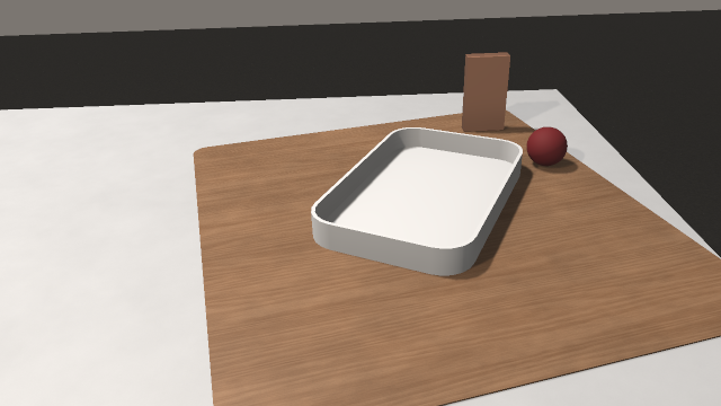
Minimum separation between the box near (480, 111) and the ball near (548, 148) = 76 mm
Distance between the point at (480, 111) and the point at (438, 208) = 196 mm
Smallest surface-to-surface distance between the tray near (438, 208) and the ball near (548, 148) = 10 mm
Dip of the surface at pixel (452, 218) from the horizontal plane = 0 deg
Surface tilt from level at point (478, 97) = 90 deg
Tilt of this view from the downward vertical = 61 deg
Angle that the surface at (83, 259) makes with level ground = 0 deg
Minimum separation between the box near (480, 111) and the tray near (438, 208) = 61 mm
